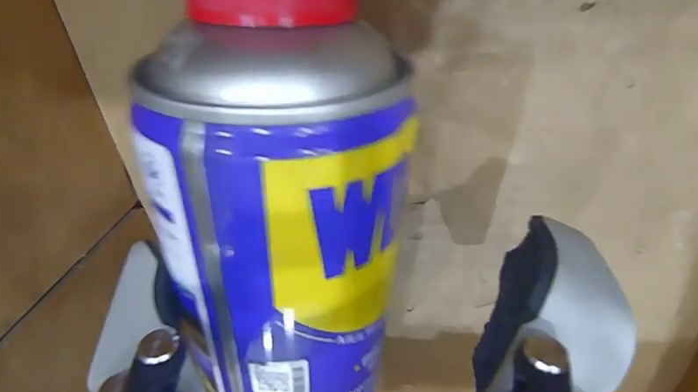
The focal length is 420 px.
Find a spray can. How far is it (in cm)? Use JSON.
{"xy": [275, 114], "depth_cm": 6.2}
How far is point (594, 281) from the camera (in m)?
0.08
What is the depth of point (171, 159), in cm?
6.6
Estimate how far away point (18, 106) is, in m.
0.12
